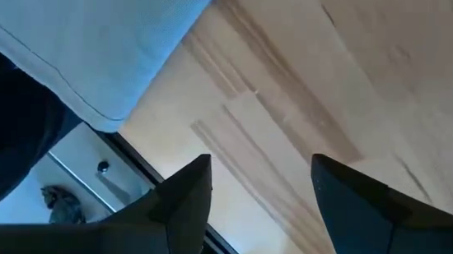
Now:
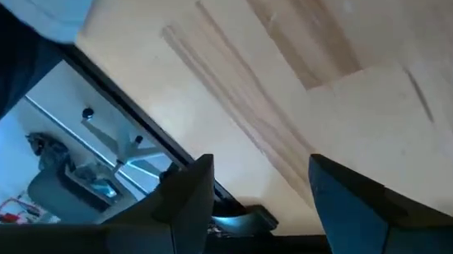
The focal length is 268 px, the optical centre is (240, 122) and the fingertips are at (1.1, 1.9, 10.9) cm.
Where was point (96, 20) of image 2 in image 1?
[137, 114]
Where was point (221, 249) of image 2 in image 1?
out of view
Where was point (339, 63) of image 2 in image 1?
[343, 155]
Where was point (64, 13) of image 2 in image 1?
[114, 111]
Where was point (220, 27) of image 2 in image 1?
[240, 123]
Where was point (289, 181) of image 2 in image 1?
[303, 250]
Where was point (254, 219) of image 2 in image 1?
out of view
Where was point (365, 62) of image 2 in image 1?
[365, 152]
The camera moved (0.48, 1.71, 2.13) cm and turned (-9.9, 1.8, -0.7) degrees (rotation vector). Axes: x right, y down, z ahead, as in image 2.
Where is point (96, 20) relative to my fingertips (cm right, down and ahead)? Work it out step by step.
Same point in image 1: (137, 114)
Lens distortion: small
Corrected for the turn = (137, 114) rotated by (9.9, -1.8, 0.7) degrees = (125, 65)
Shift in y = 65 - 20 = 45 px
Pixels from centre = 65 - 122 = -57 px
Depth = (focal length * move down - pixels from centre * move ahead) / shift = (268 * 1.71 - (-57) * 2.13) / 45 = (458.28 - (-121.41)) / 45 = 579.69 / 45 = 12.9 cm
Right of the camera = (x - centre x) * depth / focal length = (96 - 240) * 12.9 / 268 = -6.9 cm
Down from the camera = (y - centre y) * depth / focal length = (20 - 122) * 12.9 / 268 = -4.9 cm
Offset = (right, down, depth) - fingertips = (-6.9, -4.9, 12.9) - (1.1, 1.9, 10.9) = (-8.0, -6.8, 2.0) cm
Would the fingertips close on that exact spot? no
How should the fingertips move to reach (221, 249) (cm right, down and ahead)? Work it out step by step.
Same point in image 1: out of view, so can't triangulate
Estimated depth ≈ 23.9 cm
Right of the camera ≈ -1.6 cm
Down from the camera ≈ 11.5 cm
Offset = (right, down, depth) - fingertips = (-1.6, 11.5, 23.9) - (1.1, 1.9, 10.9) = (-2.7, 9.6, 13.0) cm
Would the fingertips close on that exact spot? no
